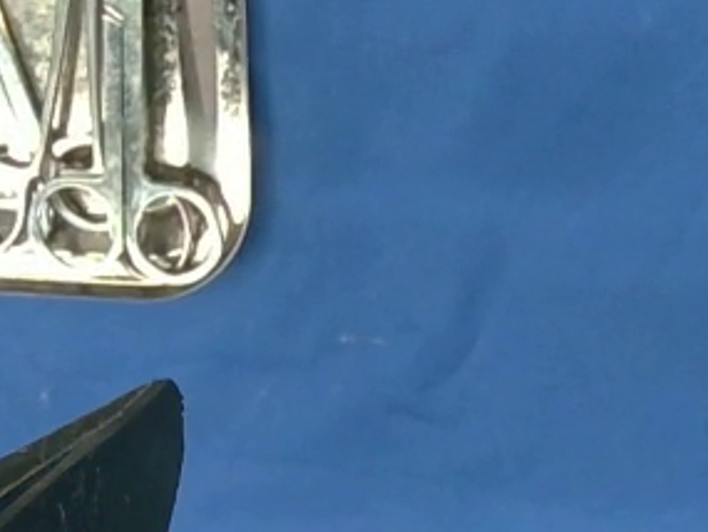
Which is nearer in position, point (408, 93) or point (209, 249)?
point (408, 93)

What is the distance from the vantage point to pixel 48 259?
0.959 feet

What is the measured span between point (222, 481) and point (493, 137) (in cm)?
13.9

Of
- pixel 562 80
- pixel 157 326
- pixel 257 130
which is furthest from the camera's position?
pixel 157 326

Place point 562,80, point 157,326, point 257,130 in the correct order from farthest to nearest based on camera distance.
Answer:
point 157,326
point 257,130
point 562,80

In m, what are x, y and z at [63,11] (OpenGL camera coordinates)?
(-0.076, 0.067, -0.271)

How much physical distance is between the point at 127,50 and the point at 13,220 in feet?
0.202

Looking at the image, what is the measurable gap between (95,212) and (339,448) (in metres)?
0.099

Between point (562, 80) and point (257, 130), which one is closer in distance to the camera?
point (562, 80)

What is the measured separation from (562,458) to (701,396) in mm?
45

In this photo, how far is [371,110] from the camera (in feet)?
0.868

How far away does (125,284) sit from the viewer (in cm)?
28.9

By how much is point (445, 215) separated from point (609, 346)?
60 mm

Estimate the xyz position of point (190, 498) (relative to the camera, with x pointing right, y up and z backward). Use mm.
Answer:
(-52, -74, -317)

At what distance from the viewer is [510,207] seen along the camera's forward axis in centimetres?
26.6

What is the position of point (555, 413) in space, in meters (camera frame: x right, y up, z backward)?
(0.060, -0.044, -0.284)

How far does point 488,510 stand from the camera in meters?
0.299

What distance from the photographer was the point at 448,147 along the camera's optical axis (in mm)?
264

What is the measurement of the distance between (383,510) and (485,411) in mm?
48

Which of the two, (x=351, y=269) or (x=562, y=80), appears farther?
(x=351, y=269)

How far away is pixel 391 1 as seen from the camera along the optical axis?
0.831 feet

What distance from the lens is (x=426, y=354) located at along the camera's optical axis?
0.938 ft

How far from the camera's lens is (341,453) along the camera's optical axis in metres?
0.302
